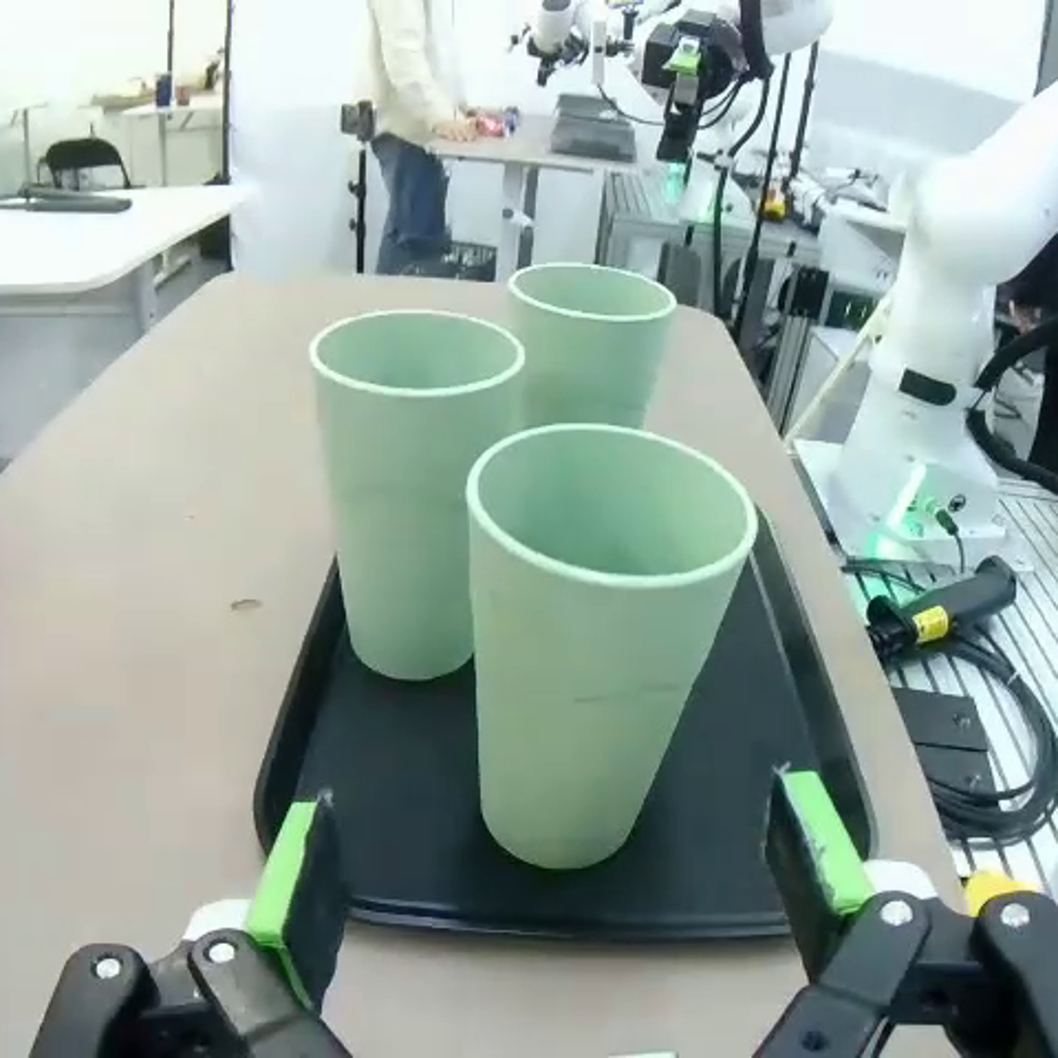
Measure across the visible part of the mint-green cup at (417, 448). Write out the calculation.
Real span ≈ 17.1 cm
Endpoints: (417, 311), (417, 679)
Span in the image = 679 − 311 = 368 px
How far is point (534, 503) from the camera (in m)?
0.274
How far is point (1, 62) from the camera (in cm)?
338.3
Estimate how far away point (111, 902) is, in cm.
25.5
